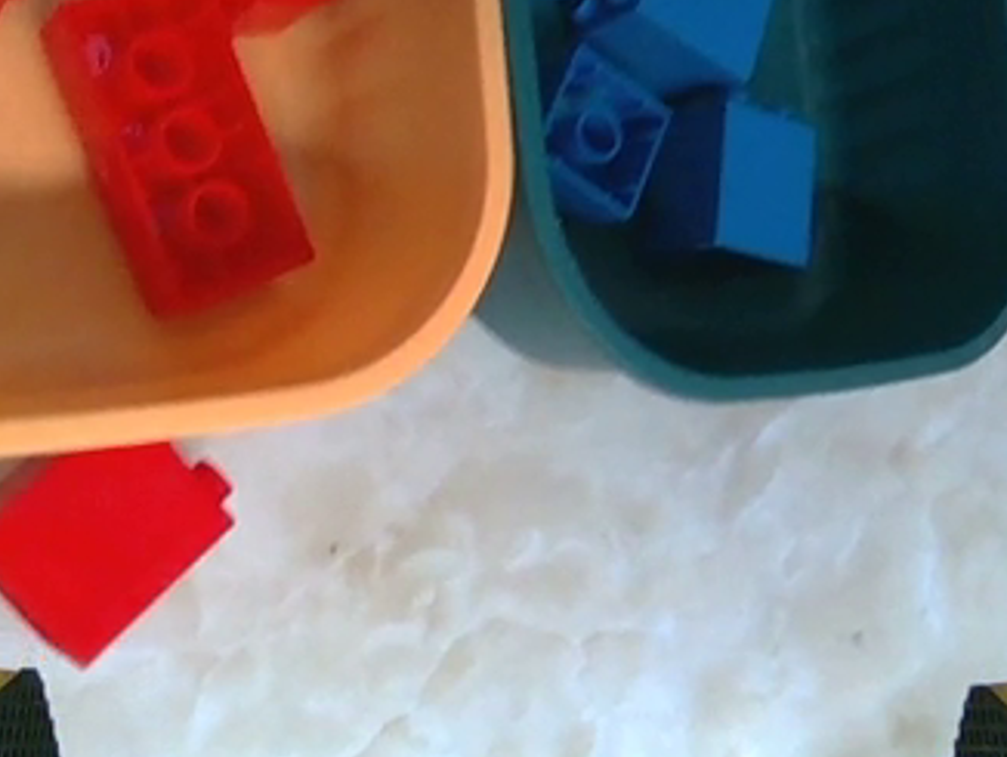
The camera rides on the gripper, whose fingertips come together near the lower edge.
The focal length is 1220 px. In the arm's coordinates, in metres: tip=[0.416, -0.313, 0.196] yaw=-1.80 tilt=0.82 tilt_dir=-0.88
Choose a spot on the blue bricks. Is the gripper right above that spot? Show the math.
Blue bricks: pixel (671, 7)
Going straight down, the gripper lands at: (50, 598)
Offset right in the picture ≈ 0.138 m
Offset up in the picture ≈ 0.139 m
Picture right, in the arm's axes = (cos(yaw), sin(yaw)) = (cos(-1.80), sin(-1.80)) = (-0.227, -0.974)
Picture up, in the arm's axes = (-sin(yaw), cos(yaw)) = (0.974, -0.227)
Move = offset right * picture right + offset up * picture up = 0.138 * (-0.227, -0.974) + 0.139 * (0.974, -0.227) = (0.104, -0.166) m
Target = tip + move = (0.416, -0.313) + (0.104, -0.166) = (0.520, -0.479) m
Distance to move = sqrt(0.104^2 + (-0.166)^2) = 0.196 m
Lined up (within 0.02 m)? 0.196 >= 0.02, so no
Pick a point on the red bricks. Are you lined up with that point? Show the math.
Red bricks: pixel (180, 140)
Going straight down, the gripper lands at: (50, 598)
Offset right in the picture ≈ 0.021 m
Offset up in the picture ≈ 0.089 m
Picture right, in the arm's axes = (cos(yaw), sin(yaw)) = (cos(-1.80), sin(-1.80)) = (-0.227, -0.974)
Picture up, in the arm's axes = (-sin(yaw), cos(yaw)) = (0.974, -0.227)
Move = offset right * picture right + offset up * picture up = 0.021 * (-0.227, -0.974) + 0.089 * (0.974, -0.227) = (0.082, -0.041) m
Target = tip + move = (0.416, -0.313) + (0.082, -0.041) = (0.498, -0.354) m
Distance to move = sqrt(0.082^2 + (-0.041)^2) = 0.092 m
Lined up (within 0.02 m)? 0.092 >= 0.02, so no
